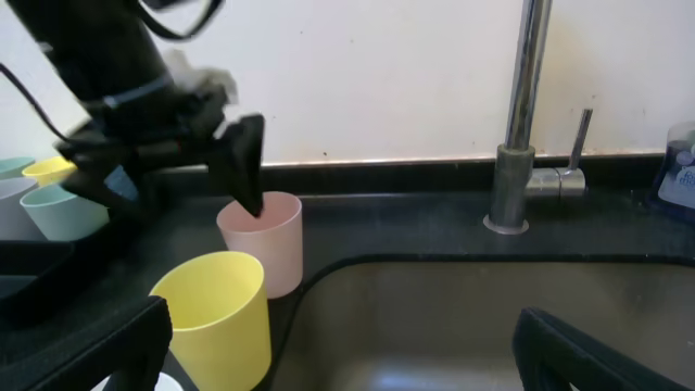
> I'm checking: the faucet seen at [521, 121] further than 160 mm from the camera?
yes
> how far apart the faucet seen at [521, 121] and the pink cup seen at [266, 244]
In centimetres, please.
27 cm
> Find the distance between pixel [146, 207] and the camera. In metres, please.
0.29 m
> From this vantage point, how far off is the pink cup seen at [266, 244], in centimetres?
30 cm
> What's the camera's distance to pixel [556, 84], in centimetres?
43 cm
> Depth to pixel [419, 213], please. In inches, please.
17 in
